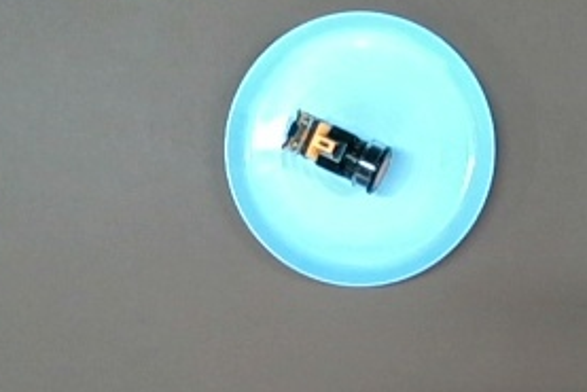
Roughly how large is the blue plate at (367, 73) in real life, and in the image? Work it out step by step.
Physical size: about 18.5 cm
Opposite edges: (360, 13), (360, 284)
Apparent size = 284 - 13 = 271 px
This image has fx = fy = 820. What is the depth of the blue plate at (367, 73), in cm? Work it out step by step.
Depth = focal length * physical size / apparent size = 820 * 18.5 / 271 = 56.0 cm
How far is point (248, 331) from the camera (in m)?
0.601
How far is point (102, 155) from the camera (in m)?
0.585
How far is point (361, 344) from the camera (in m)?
0.600
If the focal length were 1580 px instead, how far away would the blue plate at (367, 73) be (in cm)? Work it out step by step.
Depth = focal length * physical size / apparent size = 1580 * 18.5 / 271 = 107.9 cm
